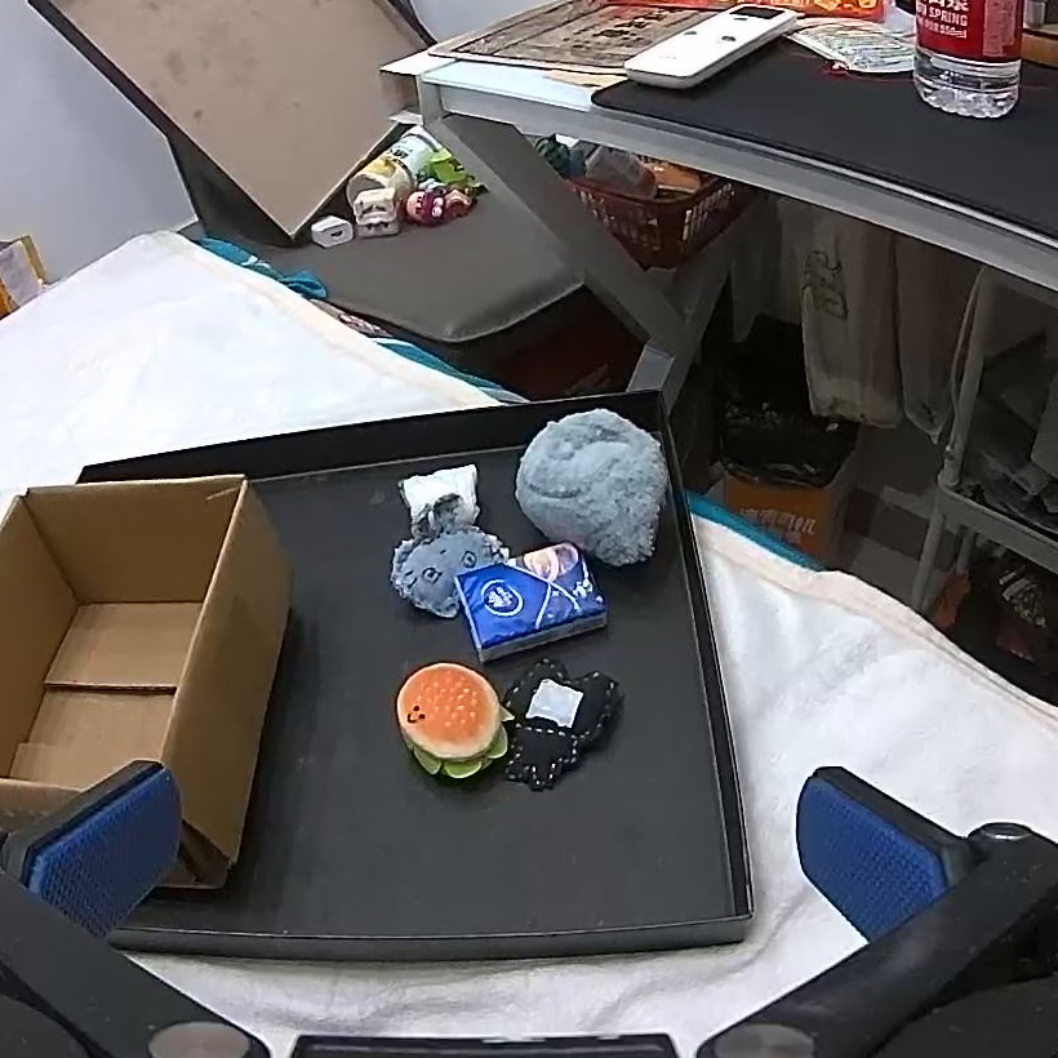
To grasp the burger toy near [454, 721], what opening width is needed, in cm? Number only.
5.0

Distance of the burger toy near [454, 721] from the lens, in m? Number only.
0.450

